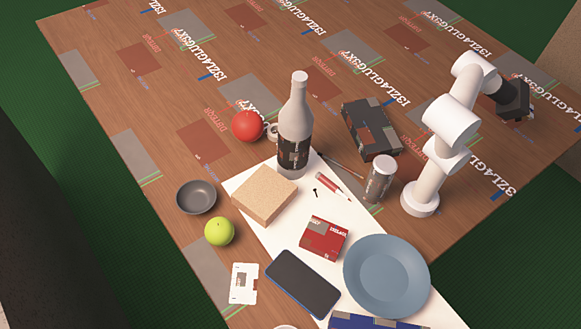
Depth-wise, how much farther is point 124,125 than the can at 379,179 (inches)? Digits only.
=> 7.5
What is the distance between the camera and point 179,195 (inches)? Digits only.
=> 37.4
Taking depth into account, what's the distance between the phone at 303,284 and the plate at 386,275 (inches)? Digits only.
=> 7.0
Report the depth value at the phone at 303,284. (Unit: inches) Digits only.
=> 33.6
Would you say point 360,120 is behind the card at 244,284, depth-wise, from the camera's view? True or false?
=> true
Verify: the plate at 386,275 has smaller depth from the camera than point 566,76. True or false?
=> true
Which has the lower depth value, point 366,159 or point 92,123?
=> point 366,159
